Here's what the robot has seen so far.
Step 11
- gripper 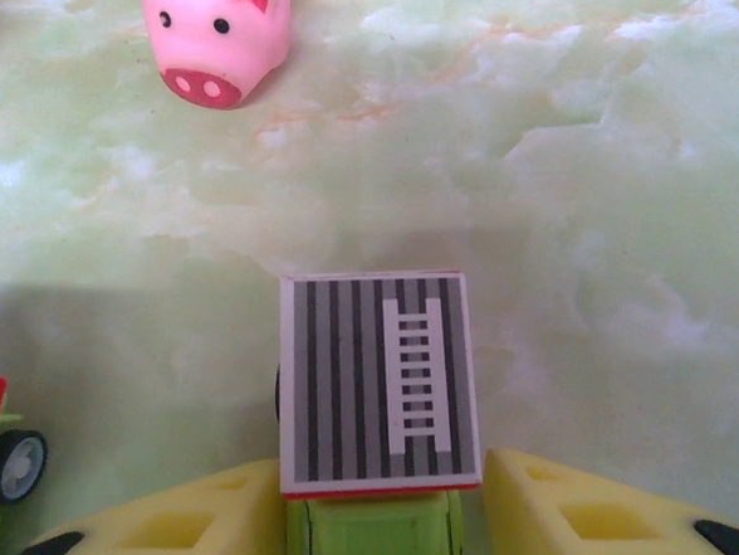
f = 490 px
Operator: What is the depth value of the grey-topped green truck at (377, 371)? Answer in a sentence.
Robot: The camera is 2.6 inches from the grey-topped green truck at (377, 371).
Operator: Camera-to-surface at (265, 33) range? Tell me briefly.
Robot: 4.1 inches from the camera.
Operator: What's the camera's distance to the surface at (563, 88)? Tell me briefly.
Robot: About 4.8 inches from the camera.
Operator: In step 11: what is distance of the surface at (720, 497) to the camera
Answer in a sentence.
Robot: That's 3.7 inches.
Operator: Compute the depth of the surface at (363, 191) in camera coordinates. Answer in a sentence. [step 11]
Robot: The camera is 4.4 inches from the surface at (363, 191).
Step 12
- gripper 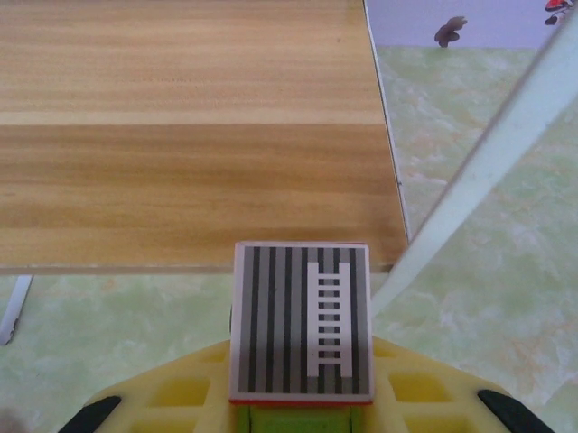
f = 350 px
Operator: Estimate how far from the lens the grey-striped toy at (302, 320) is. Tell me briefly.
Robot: 2.6 inches or so.
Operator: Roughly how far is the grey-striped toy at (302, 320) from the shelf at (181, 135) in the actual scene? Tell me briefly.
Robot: Approximately 5.6 inches.
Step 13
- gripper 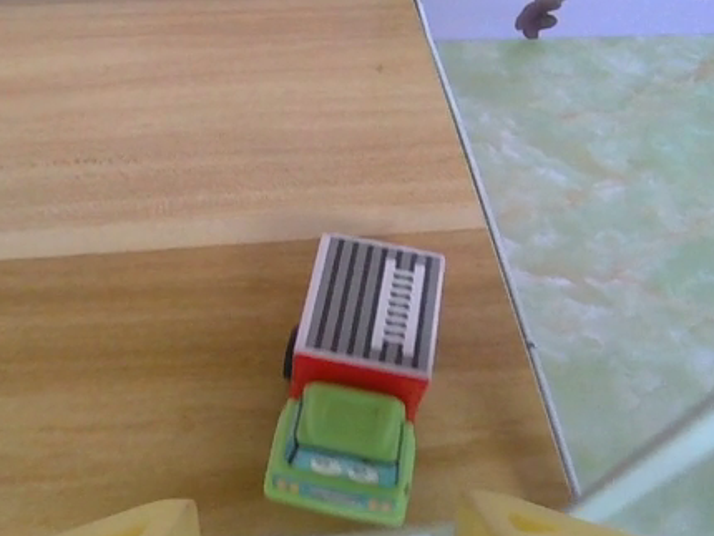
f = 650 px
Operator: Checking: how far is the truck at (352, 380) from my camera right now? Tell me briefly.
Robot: 4.9 inches, roughly.
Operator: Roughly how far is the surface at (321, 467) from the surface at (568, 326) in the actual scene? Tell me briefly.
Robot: approx 10.5 inches
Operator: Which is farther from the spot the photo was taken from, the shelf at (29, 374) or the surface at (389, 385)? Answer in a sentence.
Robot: The more distant is the shelf at (29, 374).
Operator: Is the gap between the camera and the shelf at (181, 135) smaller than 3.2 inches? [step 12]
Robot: no
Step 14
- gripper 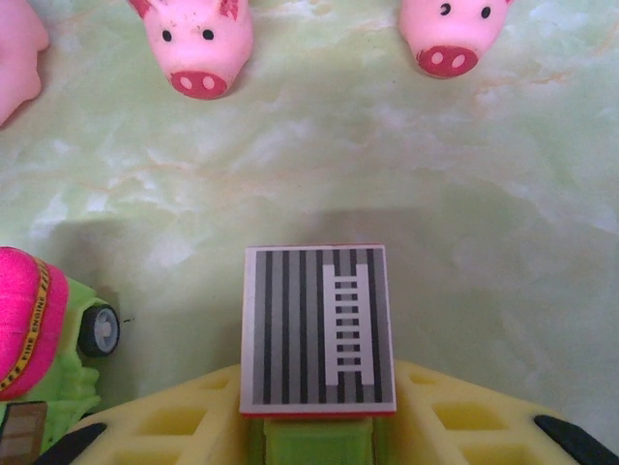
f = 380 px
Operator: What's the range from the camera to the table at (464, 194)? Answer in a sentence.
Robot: That's 4.4 inches.
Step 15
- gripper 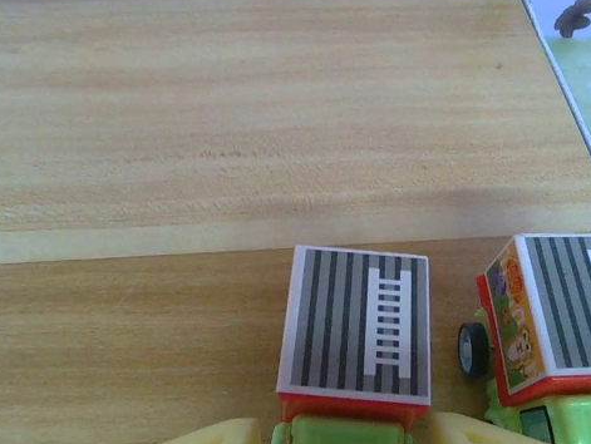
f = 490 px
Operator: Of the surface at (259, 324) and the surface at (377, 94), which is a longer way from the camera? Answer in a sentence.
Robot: The farther one is the surface at (377, 94).
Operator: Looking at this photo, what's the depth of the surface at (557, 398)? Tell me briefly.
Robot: Estimated at 3.3 inches.
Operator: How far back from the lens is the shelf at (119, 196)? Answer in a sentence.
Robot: I'd say 5.8 inches.
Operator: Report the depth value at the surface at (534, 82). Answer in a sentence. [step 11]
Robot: It's 4.8 inches away.
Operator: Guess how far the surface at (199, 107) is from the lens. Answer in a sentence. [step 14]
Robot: It's 4.8 inches away.
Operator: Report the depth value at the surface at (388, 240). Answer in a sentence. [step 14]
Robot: I'd estimate 4.2 inches.
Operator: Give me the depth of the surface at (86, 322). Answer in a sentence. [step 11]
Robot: The camera is 4.1 inches from the surface at (86, 322).
